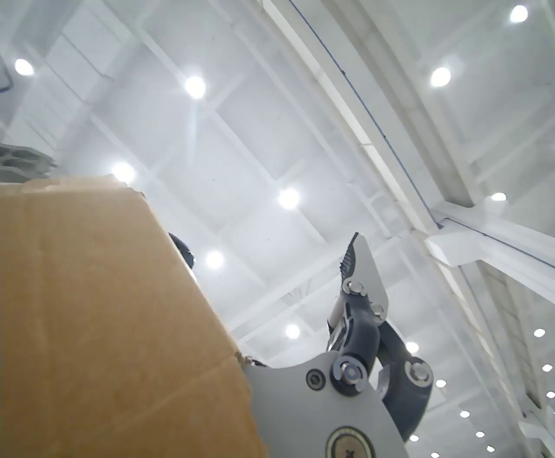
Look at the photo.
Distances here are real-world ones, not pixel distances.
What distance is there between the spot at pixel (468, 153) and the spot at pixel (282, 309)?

709 cm.

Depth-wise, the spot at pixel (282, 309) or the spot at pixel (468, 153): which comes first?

The spot at pixel (468, 153).

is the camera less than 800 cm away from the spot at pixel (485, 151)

Yes.

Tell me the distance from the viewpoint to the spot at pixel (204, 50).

548 cm.

